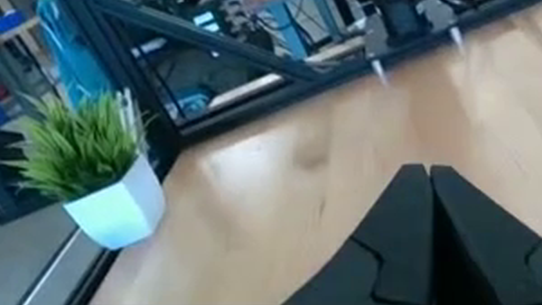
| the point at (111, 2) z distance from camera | 76.1 cm |
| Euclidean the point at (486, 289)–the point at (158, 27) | 74.9 cm |
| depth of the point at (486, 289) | 6.7 cm |
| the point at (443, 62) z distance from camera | 66.0 cm |
